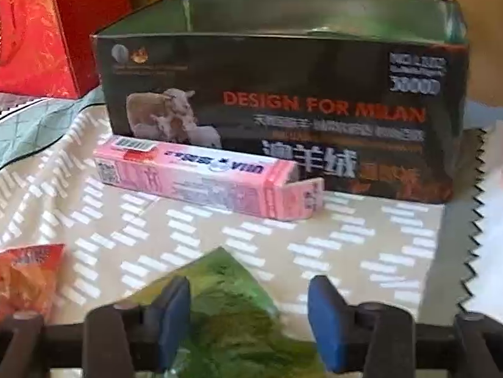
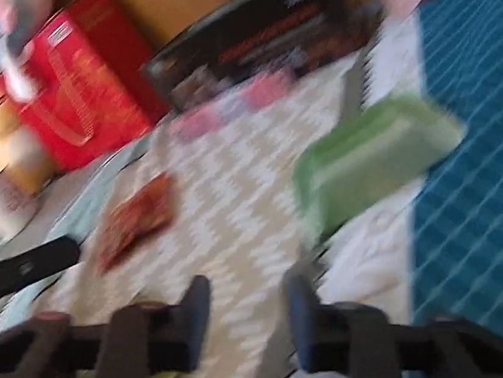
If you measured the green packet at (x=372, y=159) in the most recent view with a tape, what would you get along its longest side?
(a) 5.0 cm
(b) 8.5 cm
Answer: b
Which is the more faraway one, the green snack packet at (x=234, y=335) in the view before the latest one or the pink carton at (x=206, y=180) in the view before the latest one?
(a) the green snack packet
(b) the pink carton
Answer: b
